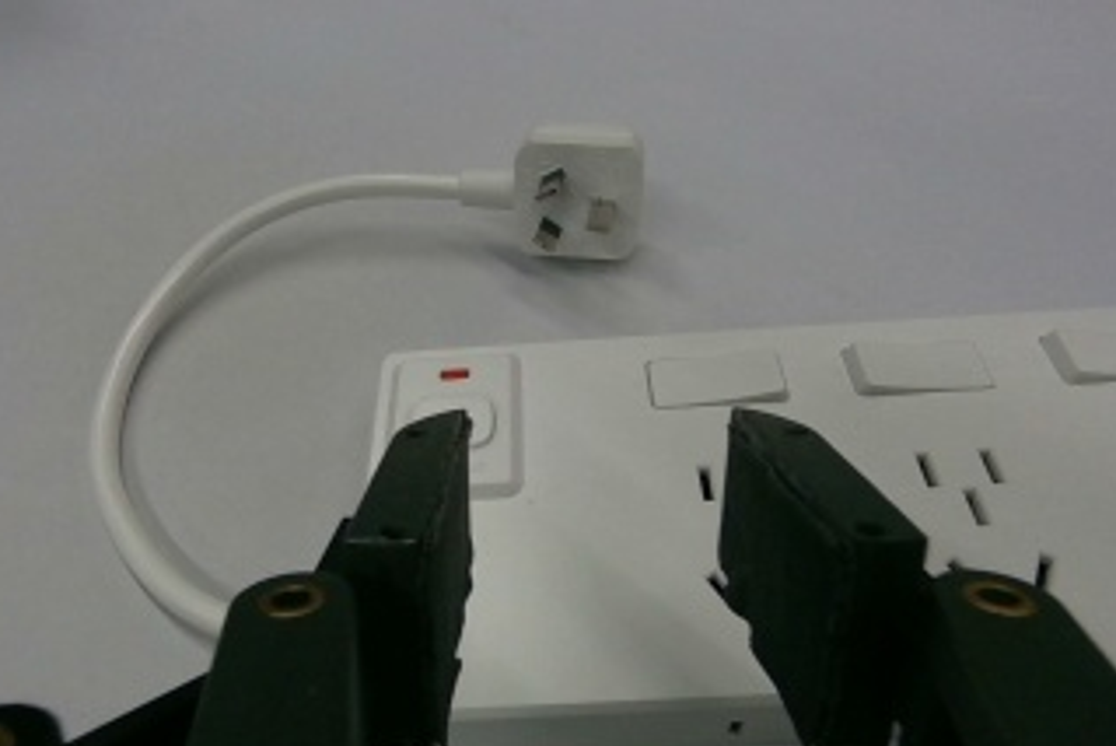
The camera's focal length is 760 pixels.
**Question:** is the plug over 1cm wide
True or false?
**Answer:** True.

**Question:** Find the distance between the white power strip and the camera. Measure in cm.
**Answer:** 15.5cm.

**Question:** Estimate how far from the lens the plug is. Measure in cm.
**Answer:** 21.1cm.

